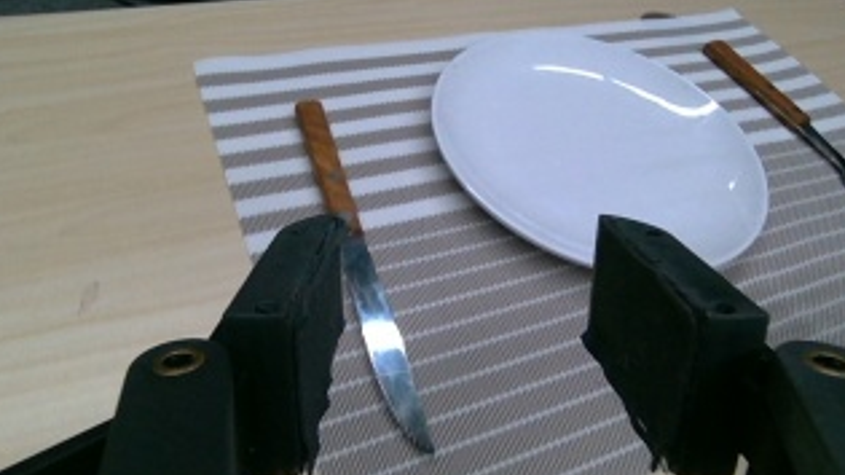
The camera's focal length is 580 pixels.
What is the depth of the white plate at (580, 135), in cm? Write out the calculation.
Real span ≈ 19.9 cm
Opposite edges: (441, 76), (757, 234)
Apparent span = sqrt((757 - 441)^2 + (234 - 76)^2) = 353 px
Depth = focal length * real span / apparent span = 580 * 19.9 / 353 = 32.7 cm
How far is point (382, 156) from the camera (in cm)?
32.8
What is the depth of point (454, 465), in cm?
22.9
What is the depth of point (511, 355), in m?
0.26
